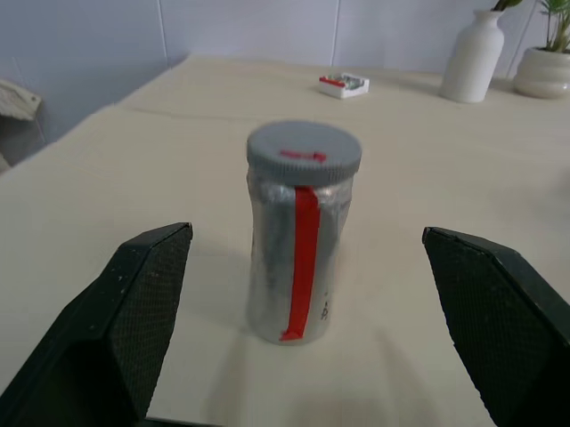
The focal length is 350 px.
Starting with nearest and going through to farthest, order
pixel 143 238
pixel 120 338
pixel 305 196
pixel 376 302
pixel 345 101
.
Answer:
pixel 120 338 → pixel 143 238 → pixel 305 196 → pixel 376 302 → pixel 345 101

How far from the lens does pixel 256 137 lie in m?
0.14

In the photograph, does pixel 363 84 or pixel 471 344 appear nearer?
pixel 471 344

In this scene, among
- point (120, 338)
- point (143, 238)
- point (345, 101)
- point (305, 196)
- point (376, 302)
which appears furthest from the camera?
point (345, 101)

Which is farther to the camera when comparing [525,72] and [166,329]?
[525,72]

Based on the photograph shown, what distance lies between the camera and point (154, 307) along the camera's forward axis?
0.244ft

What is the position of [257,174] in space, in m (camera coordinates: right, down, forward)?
(-0.010, -0.015, 0.129)

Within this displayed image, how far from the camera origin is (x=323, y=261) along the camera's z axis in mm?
148

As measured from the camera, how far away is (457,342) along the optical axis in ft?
0.28

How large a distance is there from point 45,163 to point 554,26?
32.92 inches

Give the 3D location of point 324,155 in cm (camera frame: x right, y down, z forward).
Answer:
(1.4, -2.1, 12.6)

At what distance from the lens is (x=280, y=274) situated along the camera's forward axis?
151 millimetres

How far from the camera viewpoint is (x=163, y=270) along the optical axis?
0.264 feet

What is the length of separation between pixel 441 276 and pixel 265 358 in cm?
9.8

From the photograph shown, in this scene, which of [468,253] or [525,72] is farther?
[525,72]

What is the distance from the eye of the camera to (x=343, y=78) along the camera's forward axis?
22.92 inches

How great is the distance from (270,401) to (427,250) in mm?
93

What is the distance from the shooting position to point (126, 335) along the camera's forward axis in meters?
0.06

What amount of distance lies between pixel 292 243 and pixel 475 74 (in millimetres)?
577

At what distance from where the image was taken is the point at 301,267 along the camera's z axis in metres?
0.15

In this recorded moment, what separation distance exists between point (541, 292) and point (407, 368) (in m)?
0.11

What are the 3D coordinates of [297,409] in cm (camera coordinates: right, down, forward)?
(0.5, 8.0, 14.3)

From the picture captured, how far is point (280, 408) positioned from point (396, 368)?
5.5 cm
